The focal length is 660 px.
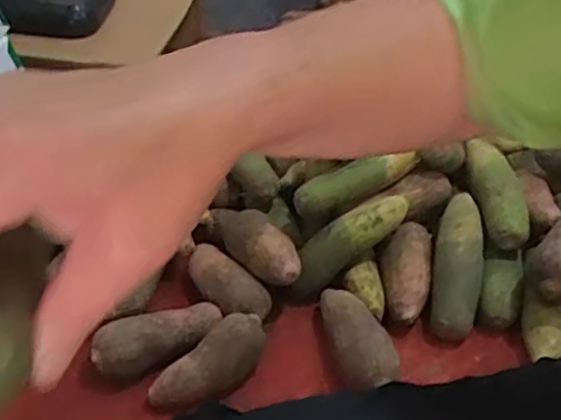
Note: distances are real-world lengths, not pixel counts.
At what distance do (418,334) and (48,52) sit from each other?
78.4 cm

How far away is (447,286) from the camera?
84.6 centimetres

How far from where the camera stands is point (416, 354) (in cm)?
85.4

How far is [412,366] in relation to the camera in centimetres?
85.3

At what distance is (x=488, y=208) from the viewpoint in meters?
0.90

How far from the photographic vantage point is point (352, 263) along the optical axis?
0.89 meters

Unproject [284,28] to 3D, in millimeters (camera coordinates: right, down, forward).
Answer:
(2, -78, 280)

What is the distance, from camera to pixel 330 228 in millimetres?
873

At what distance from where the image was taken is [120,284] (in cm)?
21.1

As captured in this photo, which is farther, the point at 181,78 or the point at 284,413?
the point at 284,413

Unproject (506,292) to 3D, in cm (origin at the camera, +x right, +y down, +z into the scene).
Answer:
(29.0, 10.6, 85.9)

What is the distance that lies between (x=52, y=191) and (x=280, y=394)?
27.18 inches

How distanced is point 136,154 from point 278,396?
68.4 cm

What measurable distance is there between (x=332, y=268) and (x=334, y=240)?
0.04 metres

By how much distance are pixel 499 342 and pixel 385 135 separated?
62.8cm

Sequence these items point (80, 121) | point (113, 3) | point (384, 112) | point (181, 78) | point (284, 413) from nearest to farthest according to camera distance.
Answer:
point (80, 121)
point (181, 78)
point (384, 112)
point (284, 413)
point (113, 3)

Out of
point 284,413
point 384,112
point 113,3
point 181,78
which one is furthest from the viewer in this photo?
point 113,3

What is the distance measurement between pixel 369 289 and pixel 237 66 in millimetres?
666

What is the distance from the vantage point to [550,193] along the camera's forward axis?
985mm

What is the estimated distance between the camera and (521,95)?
301 mm

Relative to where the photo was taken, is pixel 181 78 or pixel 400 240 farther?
pixel 400 240

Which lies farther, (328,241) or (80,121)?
(328,241)

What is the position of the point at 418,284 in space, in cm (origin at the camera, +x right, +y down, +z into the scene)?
(17.9, 9.8, 86.4)
